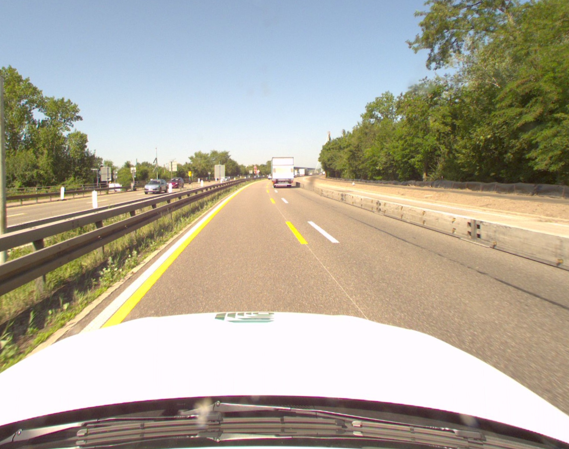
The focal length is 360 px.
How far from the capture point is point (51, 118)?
150 ft

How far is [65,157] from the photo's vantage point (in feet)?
149

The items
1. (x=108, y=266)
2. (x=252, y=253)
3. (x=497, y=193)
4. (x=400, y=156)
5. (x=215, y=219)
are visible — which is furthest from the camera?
(x=400, y=156)

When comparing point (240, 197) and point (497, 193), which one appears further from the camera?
point (240, 197)

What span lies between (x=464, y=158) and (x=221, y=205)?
17293 mm

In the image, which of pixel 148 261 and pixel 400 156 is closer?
pixel 148 261

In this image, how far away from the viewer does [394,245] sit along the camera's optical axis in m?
8.01

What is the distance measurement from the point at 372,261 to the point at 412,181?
1248 inches

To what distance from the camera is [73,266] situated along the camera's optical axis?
5427 millimetres

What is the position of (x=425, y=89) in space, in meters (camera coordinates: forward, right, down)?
(31.61, 11.90, -11.50)

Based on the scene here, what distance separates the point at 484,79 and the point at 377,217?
79.6 feet

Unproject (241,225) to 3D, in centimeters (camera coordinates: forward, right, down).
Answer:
(1091, -134, 2)

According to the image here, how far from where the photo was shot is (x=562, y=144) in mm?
17939

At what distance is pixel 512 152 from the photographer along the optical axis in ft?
69.8

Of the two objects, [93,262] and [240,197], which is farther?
[240,197]

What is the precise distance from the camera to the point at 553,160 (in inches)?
823

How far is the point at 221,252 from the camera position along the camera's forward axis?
23.8 feet

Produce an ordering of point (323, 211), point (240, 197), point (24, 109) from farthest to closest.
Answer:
point (24, 109)
point (240, 197)
point (323, 211)

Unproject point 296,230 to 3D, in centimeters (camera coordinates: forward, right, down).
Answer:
(998, 25, 14)

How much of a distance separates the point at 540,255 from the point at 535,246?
186mm

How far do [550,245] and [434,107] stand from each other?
95.0 ft

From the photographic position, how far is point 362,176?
58.9m

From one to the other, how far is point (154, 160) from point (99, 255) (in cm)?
7050
